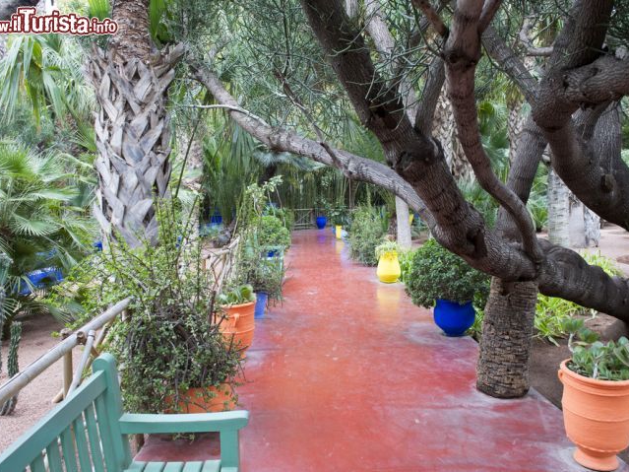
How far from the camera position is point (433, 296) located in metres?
5.07

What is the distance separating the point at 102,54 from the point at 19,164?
3750 mm

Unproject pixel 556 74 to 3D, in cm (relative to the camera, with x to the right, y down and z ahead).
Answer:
(98, -65, 203)

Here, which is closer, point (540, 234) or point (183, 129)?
point (183, 129)

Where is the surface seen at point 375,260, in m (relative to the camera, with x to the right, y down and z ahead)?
(1.21, 0.49, 9.99)

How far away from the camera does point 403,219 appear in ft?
31.9

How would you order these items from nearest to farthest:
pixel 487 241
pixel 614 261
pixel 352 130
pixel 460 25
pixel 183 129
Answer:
pixel 460 25 → pixel 487 241 → pixel 352 130 → pixel 183 129 → pixel 614 261

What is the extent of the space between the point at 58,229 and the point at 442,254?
493 centimetres

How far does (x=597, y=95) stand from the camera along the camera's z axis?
1822mm

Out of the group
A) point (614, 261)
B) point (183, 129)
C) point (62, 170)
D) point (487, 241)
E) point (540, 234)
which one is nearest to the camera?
point (487, 241)

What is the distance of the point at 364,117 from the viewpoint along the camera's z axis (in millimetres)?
2090

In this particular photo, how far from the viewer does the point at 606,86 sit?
5.79 ft

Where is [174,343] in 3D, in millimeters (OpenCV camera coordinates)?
(-828, 637, 3027)

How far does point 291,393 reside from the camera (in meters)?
3.97

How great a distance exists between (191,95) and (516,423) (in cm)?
443

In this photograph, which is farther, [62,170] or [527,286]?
[62,170]

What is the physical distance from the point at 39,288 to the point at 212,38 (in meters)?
4.02

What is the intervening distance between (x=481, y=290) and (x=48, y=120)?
11.6 metres

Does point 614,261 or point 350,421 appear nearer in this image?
point 350,421

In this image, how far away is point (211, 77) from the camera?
5.07 metres

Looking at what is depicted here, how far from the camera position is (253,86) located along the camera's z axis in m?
4.69

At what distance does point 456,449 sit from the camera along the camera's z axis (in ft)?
10.0

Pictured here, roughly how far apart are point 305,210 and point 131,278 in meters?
16.7
